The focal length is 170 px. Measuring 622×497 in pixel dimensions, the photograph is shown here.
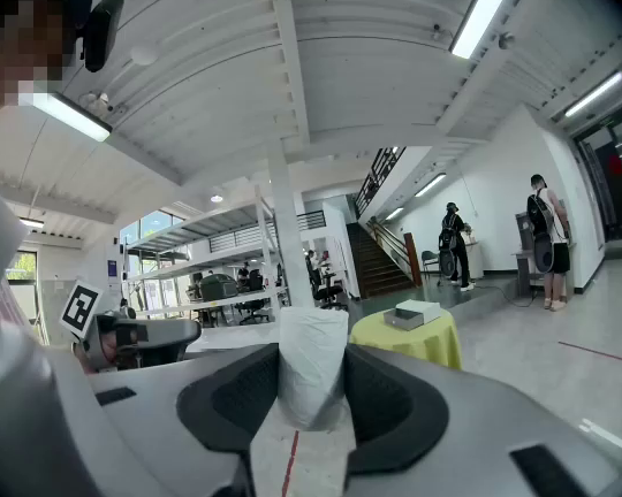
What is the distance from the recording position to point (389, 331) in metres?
0.84

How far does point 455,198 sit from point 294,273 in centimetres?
415.4

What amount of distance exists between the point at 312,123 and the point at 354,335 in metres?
2.36

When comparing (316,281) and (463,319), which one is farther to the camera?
(316,281)

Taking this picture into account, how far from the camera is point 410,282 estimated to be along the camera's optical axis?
3796 mm

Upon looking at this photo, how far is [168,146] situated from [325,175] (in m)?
7.65

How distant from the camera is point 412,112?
5.991ft

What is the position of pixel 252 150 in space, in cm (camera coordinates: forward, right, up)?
(216.5, -79.1, 135.4)

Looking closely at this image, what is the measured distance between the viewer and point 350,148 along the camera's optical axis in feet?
7.31

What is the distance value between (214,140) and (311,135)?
1.24m

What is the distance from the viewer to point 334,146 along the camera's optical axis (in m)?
2.15

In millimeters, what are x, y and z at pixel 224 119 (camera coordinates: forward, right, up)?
(1581, -957, 1446)

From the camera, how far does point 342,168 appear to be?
8481 millimetres

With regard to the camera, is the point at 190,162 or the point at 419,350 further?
the point at 190,162

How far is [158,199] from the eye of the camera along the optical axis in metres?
2.24

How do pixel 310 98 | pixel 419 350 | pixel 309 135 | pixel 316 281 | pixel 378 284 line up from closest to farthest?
pixel 419 350
pixel 310 98
pixel 309 135
pixel 316 281
pixel 378 284

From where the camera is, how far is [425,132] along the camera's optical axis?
208.0 cm

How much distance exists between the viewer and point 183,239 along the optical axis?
80.99 inches

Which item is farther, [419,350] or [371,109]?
[371,109]

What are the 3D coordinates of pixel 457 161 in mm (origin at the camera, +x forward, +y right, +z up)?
(2968, 3232, 1985)

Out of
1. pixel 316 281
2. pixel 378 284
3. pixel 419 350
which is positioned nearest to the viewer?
pixel 419 350

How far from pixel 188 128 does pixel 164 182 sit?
94.7 cm

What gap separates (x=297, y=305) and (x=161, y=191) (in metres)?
2.66
